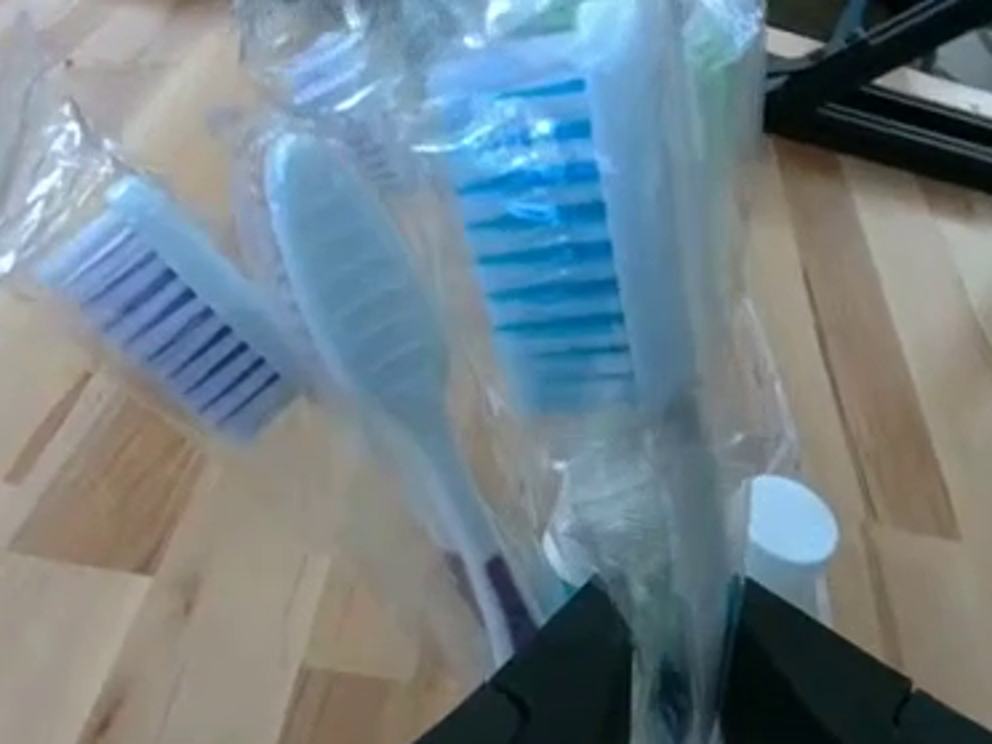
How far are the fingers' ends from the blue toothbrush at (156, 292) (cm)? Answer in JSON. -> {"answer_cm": 7.2}
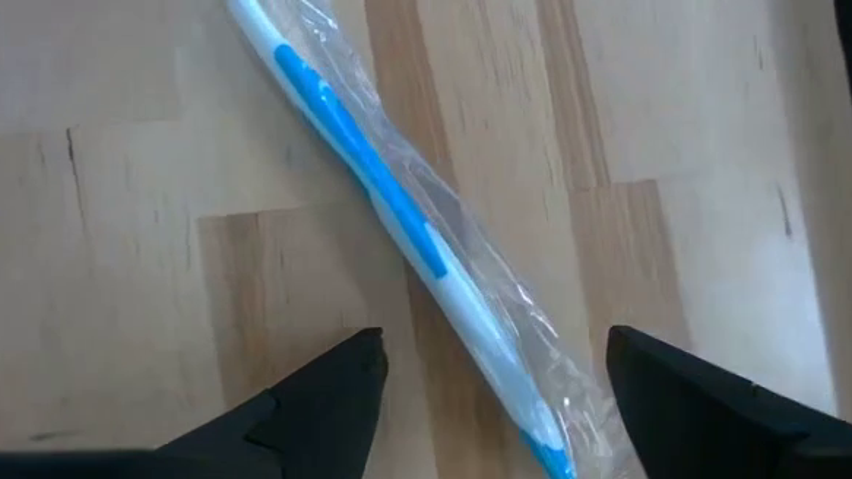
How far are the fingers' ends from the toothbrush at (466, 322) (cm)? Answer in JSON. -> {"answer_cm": 2.0}
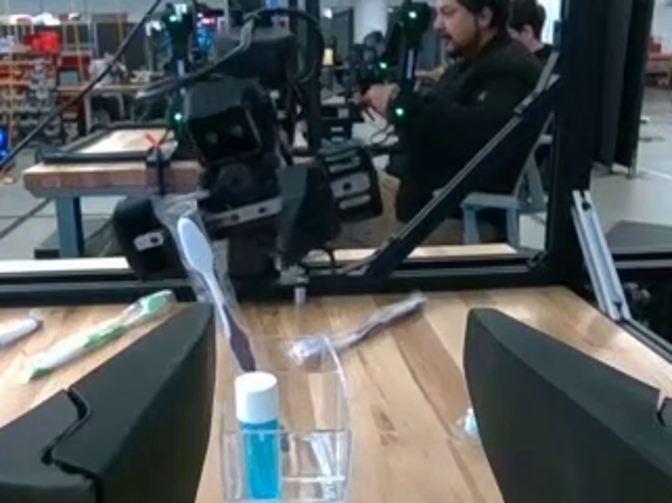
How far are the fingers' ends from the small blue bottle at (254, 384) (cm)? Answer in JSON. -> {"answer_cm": 26.5}
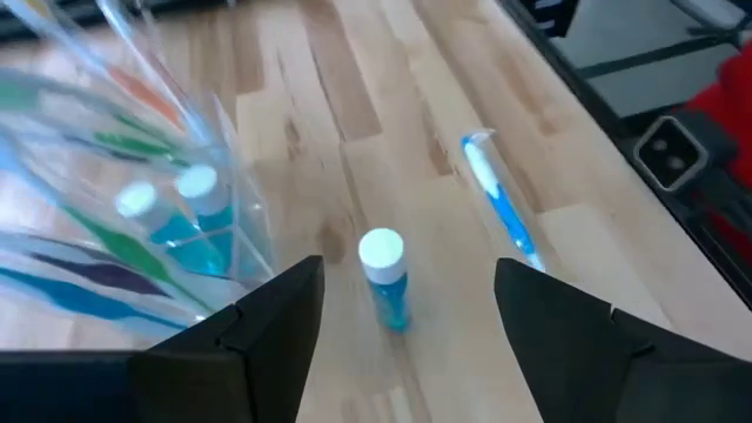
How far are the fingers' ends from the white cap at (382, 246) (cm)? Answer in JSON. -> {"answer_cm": 8.2}
